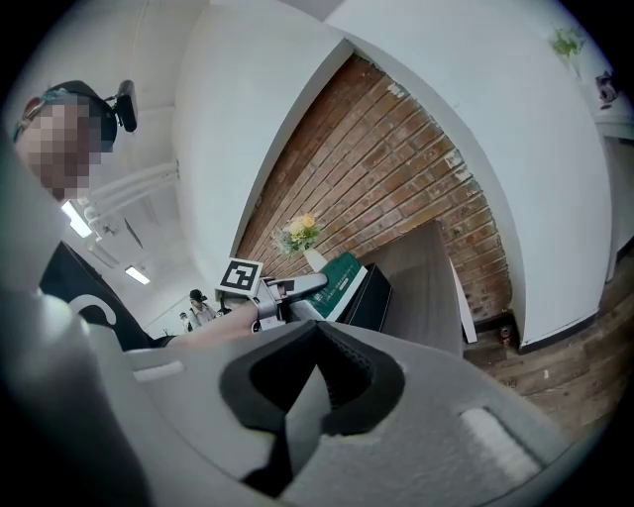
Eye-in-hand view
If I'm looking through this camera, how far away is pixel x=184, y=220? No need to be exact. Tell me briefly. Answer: I'd estimate 2107 millimeters.
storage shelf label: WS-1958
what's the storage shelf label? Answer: it's WS-1958
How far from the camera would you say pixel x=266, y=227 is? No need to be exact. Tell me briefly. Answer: That's 1063 millimeters.
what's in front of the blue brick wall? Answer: the brick wall is reddish-brown, not blue; there are flowers in front of it.
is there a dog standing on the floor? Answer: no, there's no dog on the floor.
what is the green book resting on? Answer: it's resting on a black box-like object on top of the wooden furniture.
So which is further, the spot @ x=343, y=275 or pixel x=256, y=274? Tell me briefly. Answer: Probably the spot @ x=343, y=275.
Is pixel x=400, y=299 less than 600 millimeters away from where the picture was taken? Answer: Yes
